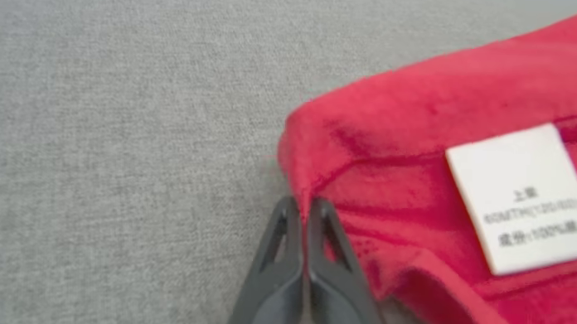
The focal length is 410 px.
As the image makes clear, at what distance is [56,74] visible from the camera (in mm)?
156

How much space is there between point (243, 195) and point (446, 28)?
0.184 metres

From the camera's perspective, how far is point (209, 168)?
0.134 metres

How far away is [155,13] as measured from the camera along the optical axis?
0.200 m

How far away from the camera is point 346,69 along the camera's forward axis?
0.616 feet

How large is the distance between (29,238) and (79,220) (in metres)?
0.012

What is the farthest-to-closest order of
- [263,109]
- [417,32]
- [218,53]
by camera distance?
[417,32] > [218,53] > [263,109]

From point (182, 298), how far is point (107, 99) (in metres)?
0.083

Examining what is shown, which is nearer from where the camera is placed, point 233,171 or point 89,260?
point 89,260

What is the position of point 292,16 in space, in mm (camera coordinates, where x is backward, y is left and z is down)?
(-222, -3, -78)

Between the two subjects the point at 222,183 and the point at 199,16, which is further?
the point at 199,16

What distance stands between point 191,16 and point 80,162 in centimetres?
10.5

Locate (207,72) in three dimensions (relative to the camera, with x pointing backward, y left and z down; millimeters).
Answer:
(-170, 33, -37)

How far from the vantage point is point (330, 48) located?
201 millimetres

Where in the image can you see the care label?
(522,200)

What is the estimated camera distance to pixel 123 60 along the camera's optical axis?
6.59 inches

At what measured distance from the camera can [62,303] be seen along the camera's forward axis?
0.322ft

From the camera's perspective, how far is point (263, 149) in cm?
14.3
